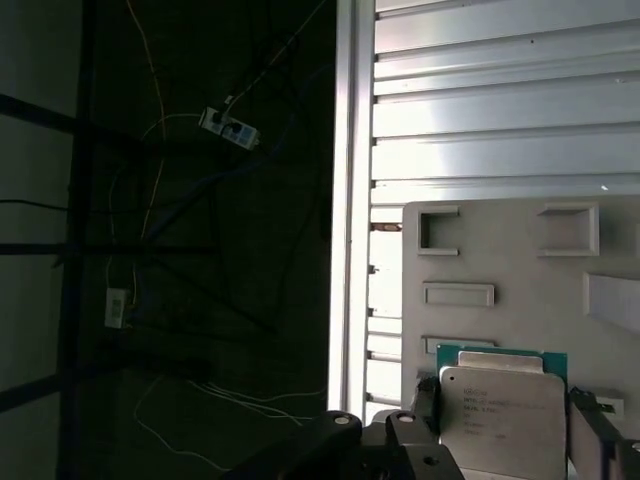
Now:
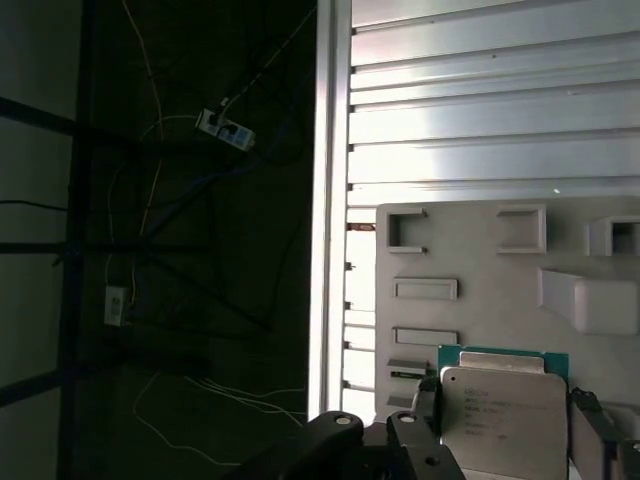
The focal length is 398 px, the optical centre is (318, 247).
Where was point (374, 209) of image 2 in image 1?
[400, 208]
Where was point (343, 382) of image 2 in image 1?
[366, 394]
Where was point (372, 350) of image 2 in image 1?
[398, 360]
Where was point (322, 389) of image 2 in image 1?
[342, 401]
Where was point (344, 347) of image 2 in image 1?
[367, 357]
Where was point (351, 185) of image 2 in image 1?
[374, 182]
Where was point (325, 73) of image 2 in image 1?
[346, 61]
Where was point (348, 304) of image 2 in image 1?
[371, 310]
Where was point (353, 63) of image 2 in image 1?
[377, 50]
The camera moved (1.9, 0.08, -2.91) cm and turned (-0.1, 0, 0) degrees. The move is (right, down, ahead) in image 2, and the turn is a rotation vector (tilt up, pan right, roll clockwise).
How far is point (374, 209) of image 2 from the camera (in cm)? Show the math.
In image 1: (400, 208)
Lens distortion: small
Corrected for the turn = (400, 208) rotated by (0.1, 0, 0) degrees = (400, 207)
Shift in x = 400 - 374 = 26 px
Pixels from centre = 400 - 318 = 82 px
Depth = (focal length * move right - pixels from centre * move ahead) / shift = (398 * 1.9 - 82 * (-2.91)) / 26 = (756.2 - (-238.62)) / 26 = 994.82 / 26 = 38.3 cm
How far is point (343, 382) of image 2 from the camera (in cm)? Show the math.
In image 1: (366, 394)
Lens distortion: small
Corrected for the turn = (366, 394) rotated by (0.1, 0, 0) degrees = (366, 393)
Shift in x = 366 - 343 = 23 px
Pixels from centre = 366 - 318 = 48 px
Depth = (focal length * move right - pixels from centre * move ahead) / shift = (398 * 1.9 - 48 * (-2.91)) / 23 = (756.2 - (-139.68)) / 23 = 895.88 / 23 = 39.0 cm
